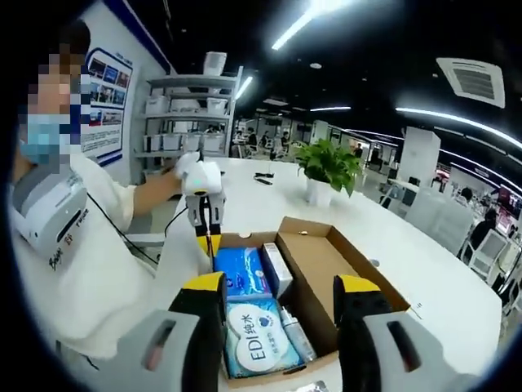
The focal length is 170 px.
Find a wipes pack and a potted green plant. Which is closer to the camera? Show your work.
Wipes pack: at (263, 335), depth ≈ 18.0 cm
Potted green plant: at (330, 167), depth ≈ 72.8 cm
Compare the depths: 18.0 < 72.8
Closer: wipes pack
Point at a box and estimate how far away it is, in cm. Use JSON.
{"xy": [276, 269], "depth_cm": 31.0}
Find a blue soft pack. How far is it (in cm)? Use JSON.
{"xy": [247, 283], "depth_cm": 27.2}
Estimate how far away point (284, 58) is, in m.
2.354
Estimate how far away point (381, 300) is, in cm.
6.6
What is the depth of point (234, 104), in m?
1.966
